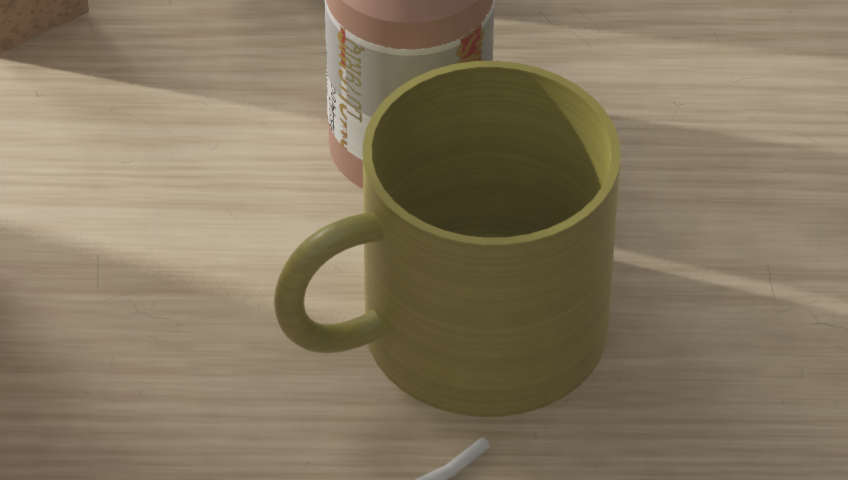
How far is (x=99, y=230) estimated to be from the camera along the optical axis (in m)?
1.122

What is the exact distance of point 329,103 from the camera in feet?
3.701

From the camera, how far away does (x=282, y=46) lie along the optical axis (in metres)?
1.187

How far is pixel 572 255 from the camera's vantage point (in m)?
1.018

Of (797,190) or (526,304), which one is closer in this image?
(526,304)

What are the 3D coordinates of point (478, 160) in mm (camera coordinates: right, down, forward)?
(19, -27, 1089)

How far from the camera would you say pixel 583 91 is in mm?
1048

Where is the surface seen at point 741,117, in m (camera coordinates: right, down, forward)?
(0.117, -0.045, 1.162)

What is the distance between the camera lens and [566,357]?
1055 mm

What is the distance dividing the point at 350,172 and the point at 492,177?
0.211 ft

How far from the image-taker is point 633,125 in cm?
115.9

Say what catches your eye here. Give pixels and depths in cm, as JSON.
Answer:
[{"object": "mug", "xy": [473, 291], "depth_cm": 101.8}]

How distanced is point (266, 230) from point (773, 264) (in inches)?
7.08

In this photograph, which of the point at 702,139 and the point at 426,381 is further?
the point at 702,139

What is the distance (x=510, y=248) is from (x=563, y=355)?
0.211 ft

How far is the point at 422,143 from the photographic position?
107.3cm

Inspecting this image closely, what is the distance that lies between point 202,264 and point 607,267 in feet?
0.500

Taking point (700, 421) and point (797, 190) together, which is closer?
point (700, 421)
